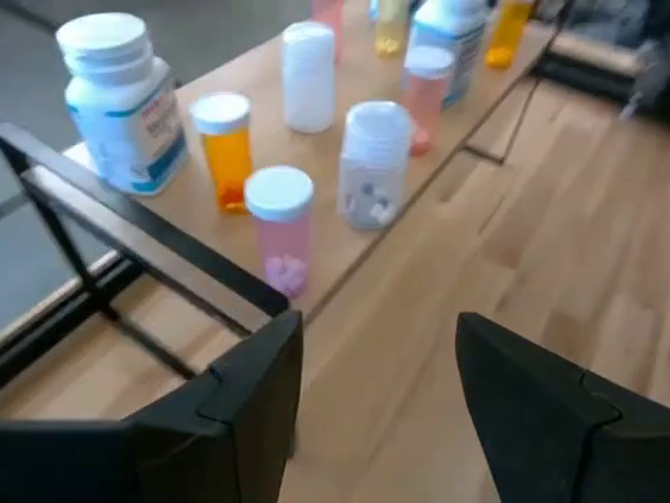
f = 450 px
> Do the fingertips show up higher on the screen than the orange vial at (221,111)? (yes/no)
no
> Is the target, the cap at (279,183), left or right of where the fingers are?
left
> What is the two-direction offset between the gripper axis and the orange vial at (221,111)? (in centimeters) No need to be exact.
7cm to the left and 5cm up
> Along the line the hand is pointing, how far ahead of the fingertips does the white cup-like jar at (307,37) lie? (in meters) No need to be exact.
0.20m
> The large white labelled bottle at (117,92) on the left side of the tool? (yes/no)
yes
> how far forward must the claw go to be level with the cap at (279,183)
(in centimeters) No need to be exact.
8cm
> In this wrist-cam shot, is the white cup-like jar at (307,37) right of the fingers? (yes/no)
no
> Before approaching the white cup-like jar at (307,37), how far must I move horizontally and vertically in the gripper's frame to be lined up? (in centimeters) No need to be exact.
3cm to the left and 9cm up
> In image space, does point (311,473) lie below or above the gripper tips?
below
